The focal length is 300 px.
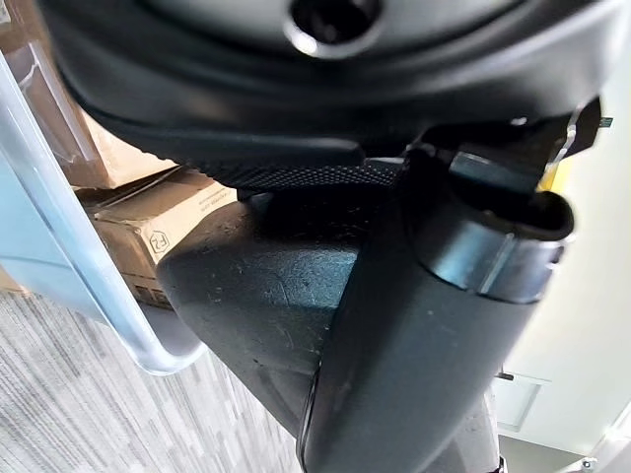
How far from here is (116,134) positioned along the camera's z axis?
0.202ft

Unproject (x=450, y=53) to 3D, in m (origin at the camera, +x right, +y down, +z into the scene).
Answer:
(0.017, -0.027, 0.041)

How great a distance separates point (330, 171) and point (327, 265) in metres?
0.024

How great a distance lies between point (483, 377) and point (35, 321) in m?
0.858

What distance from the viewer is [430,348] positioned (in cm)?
6.4

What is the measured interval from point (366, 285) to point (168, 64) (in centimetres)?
5.5

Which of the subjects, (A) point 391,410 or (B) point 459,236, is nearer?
(B) point 459,236

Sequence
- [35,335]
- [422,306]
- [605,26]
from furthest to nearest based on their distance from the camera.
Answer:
1. [35,335]
2. [422,306]
3. [605,26]

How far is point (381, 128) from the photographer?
0.052 m

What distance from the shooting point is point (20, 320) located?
60.0 centimetres

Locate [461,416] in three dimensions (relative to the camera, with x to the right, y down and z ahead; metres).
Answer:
(0.034, 0.042, 0.075)

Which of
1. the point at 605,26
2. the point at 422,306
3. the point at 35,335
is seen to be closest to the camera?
the point at 605,26

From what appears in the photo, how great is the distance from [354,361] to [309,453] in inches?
2.10

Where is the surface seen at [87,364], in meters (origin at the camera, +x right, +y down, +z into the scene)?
(-0.580, 0.279, 0.732)

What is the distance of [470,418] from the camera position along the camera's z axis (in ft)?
0.418

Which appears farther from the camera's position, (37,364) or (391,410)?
(37,364)

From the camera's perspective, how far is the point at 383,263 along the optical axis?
65mm

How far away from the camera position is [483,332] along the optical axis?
0.200 feet

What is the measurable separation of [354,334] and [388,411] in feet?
0.071

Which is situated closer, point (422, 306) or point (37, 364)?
point (422, 306)

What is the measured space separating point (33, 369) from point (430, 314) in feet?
2.924

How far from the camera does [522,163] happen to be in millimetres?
52

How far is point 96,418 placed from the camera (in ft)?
2.514
